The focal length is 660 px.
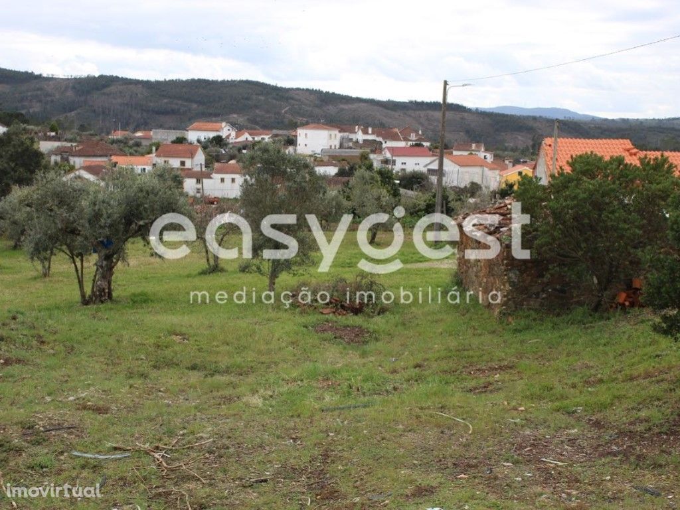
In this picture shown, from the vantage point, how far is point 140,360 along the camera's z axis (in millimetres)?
11383

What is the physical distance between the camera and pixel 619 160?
40.4 feet

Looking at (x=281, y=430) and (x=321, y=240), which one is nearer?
(x=281, y=430)

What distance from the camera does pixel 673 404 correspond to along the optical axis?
7.64m

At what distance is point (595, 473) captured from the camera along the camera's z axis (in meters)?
6.30

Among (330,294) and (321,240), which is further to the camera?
(321,240)

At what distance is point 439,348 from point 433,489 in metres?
6.09

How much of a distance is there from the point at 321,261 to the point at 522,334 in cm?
1404

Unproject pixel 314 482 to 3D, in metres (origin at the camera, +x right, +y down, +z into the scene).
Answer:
(-0.25, 2.22, 6.44)

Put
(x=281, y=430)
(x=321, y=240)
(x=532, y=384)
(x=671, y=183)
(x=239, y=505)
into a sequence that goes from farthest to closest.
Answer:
(x=321, y=240), (x=671, y=183), (x=532, y=384), (x=281, y=430), (x=239, y=505)

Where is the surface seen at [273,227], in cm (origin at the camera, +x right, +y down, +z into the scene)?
(-171, -71, 1691)

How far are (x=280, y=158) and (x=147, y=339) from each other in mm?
6399

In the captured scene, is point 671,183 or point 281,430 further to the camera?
point 671,183

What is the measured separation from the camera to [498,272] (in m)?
13.7

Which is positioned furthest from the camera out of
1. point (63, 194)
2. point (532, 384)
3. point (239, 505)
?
point (63, 194)

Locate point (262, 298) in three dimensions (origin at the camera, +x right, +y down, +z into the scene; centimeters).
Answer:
(-204, 115, 1739)

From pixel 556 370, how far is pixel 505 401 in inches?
64.0

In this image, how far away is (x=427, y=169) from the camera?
7769 centimetres

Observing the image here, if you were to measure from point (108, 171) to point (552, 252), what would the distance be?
12591 millimetres

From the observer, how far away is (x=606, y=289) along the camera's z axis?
12.8 m

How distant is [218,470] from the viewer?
673 cm

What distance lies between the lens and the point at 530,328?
1266 centimetres

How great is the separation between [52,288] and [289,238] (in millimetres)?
9487
